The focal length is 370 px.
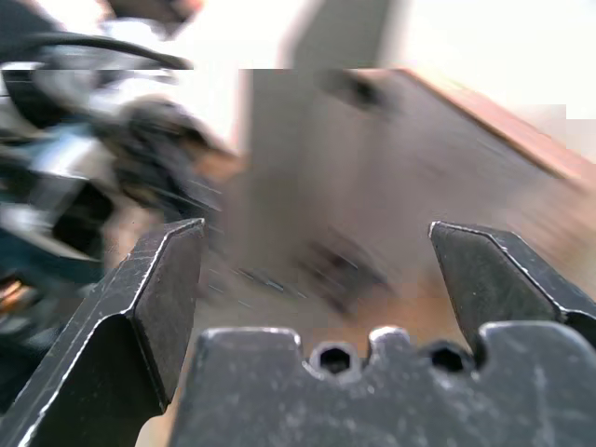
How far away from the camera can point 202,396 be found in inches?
1.82

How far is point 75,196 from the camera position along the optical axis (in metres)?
0.200

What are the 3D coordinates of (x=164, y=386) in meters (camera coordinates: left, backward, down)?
(0.024, -0.067, 0.030)

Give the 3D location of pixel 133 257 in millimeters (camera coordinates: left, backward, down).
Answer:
(32, -74, 7)

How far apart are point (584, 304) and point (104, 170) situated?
0.717 ft

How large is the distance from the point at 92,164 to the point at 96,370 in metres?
0.179

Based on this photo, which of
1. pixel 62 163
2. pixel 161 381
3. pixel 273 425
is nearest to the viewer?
pixel 273 425

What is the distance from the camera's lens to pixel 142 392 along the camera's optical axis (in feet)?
0.212

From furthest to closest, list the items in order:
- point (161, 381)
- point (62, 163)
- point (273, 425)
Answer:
point (62, 163)
point (161, 381)
point (273, 425)

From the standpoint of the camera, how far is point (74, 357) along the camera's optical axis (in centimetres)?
5.4

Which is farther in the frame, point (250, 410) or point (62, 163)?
point (62, 163)

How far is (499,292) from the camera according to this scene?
72mm

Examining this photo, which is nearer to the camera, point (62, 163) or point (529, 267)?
point (529, 267)

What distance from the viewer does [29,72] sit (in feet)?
0.728

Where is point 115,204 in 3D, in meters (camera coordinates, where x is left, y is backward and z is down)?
(0.105, -0.214, -0.011)

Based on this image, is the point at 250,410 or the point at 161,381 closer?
the point at 250,410

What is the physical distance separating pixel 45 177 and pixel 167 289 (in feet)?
0.570

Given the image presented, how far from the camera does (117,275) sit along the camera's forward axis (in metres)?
0.069

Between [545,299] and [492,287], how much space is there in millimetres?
14

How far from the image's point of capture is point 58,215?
7.78 inches

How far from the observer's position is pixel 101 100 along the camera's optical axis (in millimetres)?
211
